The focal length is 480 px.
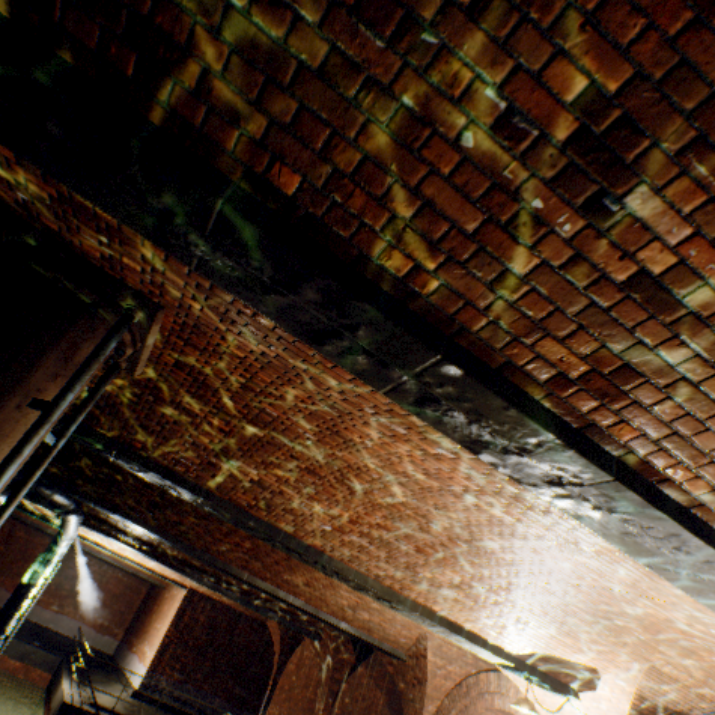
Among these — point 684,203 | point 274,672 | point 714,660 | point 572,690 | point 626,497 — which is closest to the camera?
point 684,203

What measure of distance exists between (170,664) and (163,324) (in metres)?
18.8

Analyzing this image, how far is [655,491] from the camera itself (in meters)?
2.87

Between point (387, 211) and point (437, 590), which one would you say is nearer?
point (387, 211)

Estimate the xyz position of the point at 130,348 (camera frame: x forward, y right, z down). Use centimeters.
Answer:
(409, -198, -7)

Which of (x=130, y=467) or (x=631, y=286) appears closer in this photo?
(x=631, y=286)

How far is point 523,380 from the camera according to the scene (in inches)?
102

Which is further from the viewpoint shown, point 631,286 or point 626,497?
point 626,497

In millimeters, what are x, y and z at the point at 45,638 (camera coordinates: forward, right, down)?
(22909, -15638, 14122)

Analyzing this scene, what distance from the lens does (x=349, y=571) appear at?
6.96 meters

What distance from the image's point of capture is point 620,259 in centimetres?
206

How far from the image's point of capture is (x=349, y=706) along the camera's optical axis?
1453cm

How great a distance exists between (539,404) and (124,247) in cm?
271

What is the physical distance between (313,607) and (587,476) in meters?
10.4

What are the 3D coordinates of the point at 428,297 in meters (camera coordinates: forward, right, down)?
(2.36, 0.34, -0.29)

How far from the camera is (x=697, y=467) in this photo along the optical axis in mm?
2737

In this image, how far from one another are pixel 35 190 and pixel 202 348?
1.65m

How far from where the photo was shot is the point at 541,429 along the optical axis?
260 cm

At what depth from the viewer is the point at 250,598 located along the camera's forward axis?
1512 centimetres

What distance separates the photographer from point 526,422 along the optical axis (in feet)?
8.51

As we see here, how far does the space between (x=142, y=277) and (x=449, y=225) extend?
2.32 metres

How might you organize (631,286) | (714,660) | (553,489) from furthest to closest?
(714,660) > (553,489) > (631,286)

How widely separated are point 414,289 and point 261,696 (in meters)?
21.8
